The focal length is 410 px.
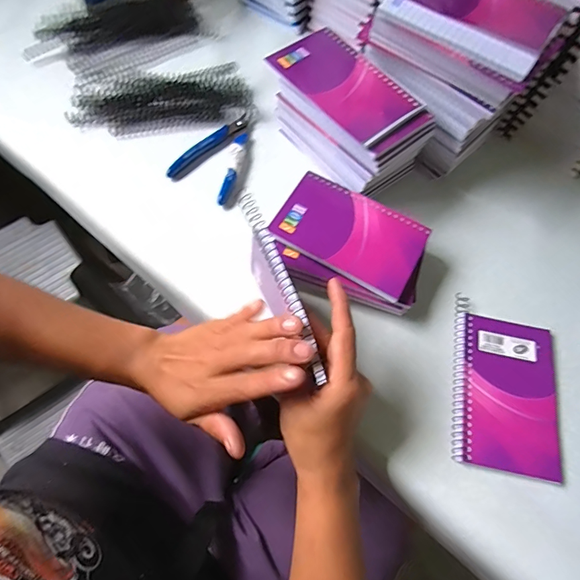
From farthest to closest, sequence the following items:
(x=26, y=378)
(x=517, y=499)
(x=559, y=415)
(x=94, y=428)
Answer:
1. (x=26, y=378)
2. (x=94, y=428)
3. (x=559, y=415)
4. (x=517, y=499)

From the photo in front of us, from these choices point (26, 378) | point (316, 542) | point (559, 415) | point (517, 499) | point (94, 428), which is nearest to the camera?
point (316, 542)

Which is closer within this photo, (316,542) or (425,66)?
(316,542)

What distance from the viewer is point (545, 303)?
1.273 feet

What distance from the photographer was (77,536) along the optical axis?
0.256 meters

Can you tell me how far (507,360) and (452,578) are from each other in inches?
30.96

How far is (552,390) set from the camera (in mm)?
349

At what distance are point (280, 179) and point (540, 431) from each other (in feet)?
1.114

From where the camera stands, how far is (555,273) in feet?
1.326

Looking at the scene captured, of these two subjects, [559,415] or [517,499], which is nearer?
[517,499]

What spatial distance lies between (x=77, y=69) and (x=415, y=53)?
38.3 cm

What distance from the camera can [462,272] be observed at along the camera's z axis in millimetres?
400

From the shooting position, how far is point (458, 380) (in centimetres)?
34.9

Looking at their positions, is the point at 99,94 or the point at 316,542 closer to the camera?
the point at 316,542

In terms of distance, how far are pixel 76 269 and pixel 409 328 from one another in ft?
2.337

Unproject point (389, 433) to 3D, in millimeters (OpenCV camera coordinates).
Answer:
(83, 119, 339)

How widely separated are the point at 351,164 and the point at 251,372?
0.217 m

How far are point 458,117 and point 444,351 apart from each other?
0.213 metres

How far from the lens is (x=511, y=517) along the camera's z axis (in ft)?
1.019

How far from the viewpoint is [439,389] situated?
34.8 cm

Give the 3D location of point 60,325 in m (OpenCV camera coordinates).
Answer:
(-0.173, 0.027, 0.307)

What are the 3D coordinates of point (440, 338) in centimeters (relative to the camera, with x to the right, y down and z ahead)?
(13.5, 4.4, 36.7)

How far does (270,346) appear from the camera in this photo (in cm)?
27.1
